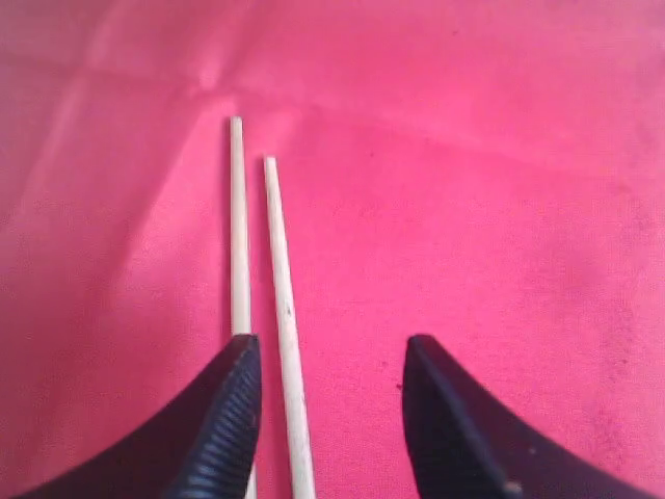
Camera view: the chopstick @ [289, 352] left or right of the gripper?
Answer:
Left.
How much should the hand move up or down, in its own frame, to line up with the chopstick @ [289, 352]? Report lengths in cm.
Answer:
Down: 2.6 cm.
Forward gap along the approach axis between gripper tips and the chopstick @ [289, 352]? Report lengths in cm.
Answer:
4.8 cm.
